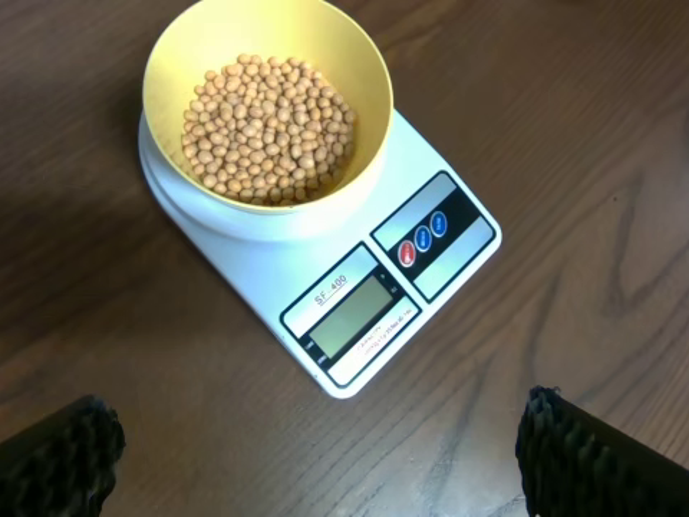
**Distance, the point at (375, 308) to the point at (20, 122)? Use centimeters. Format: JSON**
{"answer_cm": 25}

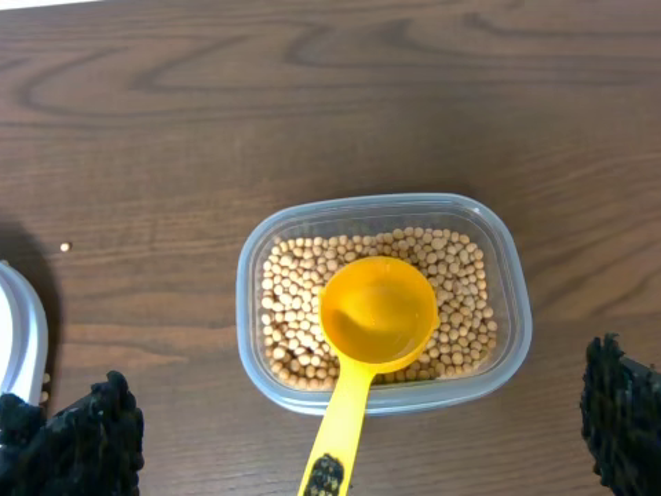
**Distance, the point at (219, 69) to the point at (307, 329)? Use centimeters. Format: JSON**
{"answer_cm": 26}

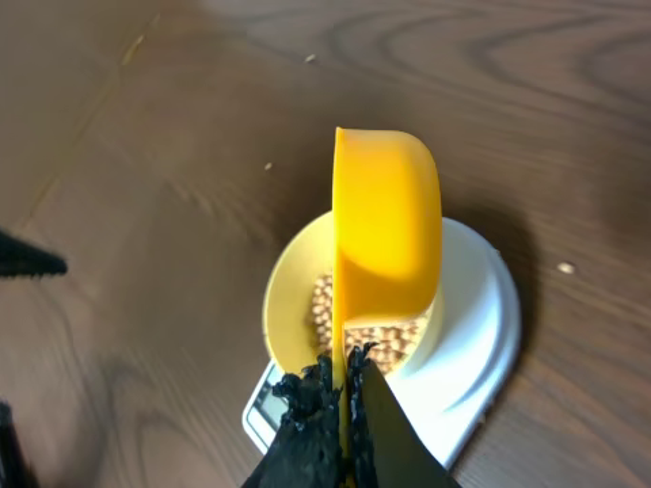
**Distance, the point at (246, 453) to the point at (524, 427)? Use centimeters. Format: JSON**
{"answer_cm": 22}

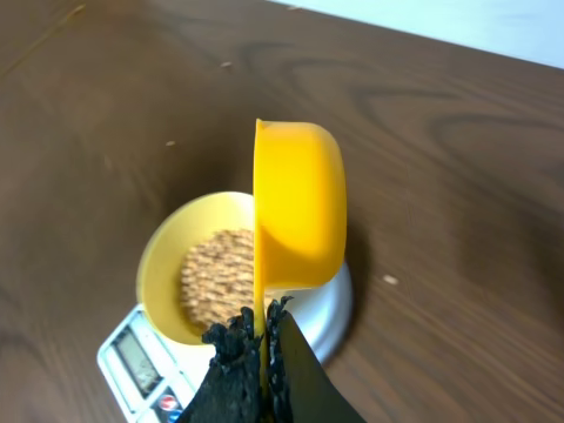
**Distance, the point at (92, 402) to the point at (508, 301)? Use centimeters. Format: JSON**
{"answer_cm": 35}

